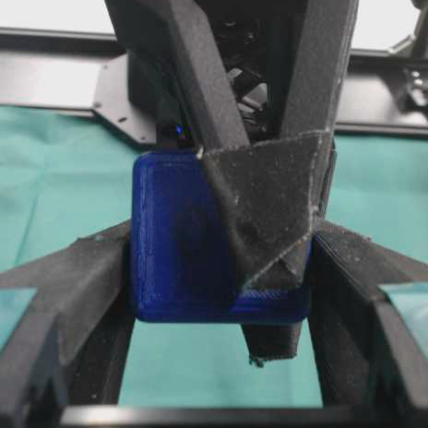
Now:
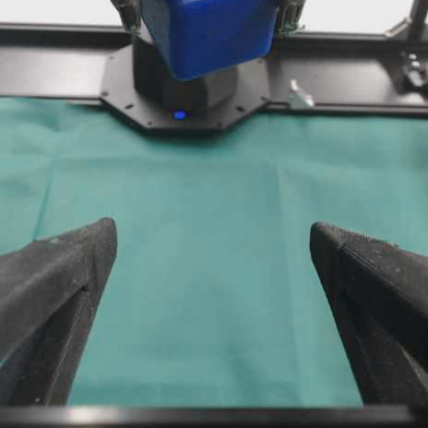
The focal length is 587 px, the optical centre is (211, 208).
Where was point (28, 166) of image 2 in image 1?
[14, 180]
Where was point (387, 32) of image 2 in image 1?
[390, 49]
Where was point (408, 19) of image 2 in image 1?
[412, 36]
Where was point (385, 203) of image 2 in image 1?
[386, 228]
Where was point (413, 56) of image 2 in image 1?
[416, 74]
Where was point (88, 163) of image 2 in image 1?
[77, 178]
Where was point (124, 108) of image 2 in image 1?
[116, 121]
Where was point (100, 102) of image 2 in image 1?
[92, 114]
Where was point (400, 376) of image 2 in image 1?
on the gripper
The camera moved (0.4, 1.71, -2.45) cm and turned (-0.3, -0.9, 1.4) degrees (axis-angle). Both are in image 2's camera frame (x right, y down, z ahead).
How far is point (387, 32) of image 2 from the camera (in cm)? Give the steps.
Match in image 1: (390, 49)
Lens distortion: small
Corrected for the turn = (390, 49) rotated by (0.3, 0.9, -1.4) degrees = (396, 40)
Parallax in x = 396 - 387 = 9 px, too small to triangulate
Depth: about 79.8 cm
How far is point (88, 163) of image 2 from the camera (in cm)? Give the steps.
Match in image 1: (77, 178)
Lens distortion: small
Corrected for the turn = (77, 178) rotated by (0.3, 0.9, -1.4) degrees = (86, 178)
Parallax in y = 178 - 163 = 15 px
Pixels from centre = 178 - 208 = -30 px
Depth = (focal length * move down - pixels from centre * move ahead) / parallax = (587 * 1.71 - (-30) * (-2.45)) / 15 = (1003.77 - 73.5) / 15 = 930.27 / 15 = 62.0 cm
